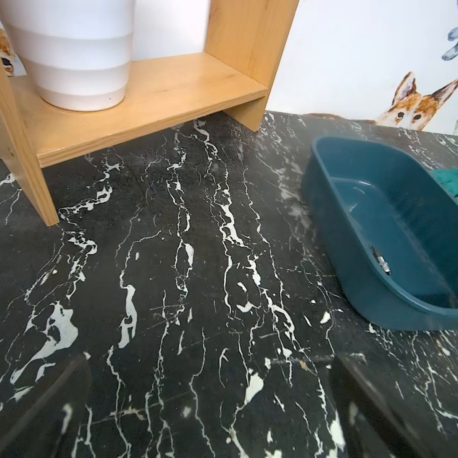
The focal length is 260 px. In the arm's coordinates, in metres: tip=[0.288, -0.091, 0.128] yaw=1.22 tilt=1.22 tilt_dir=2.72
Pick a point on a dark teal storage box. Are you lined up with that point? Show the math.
Dark teal storage box: at (376, 201)
Going straight down, the gripper lands at: (180, 420)
Gap right in the picture ≈ 0.273 m
Gap up in the picture ≈ 0.254 m
Picture right, in the arm's axes = (cos(yaw), sin(yaw)) = (cos(1.22), sin(1.22)) = (0.344, 0.939)
Picture up, in the arm's axes = (-sin(yaw), cos(yaw)) = (-0.939, 0.344)
Move = gap right × picture right + gap up × picture up = 0.273 × (0.344, 0.939) + 0.254 × (-0.939, 0.344) = (-0.145, 0.344) m
New position = tip + move = (0.288, -0.091) + (-0.145, 0.344) = (0.143, 0.253) m
Length of the move = √((-0.145)² + 0.344²) = 0.373 m
Lined up (within 0.02 m)? 0.373 ≥ 0.02, so no
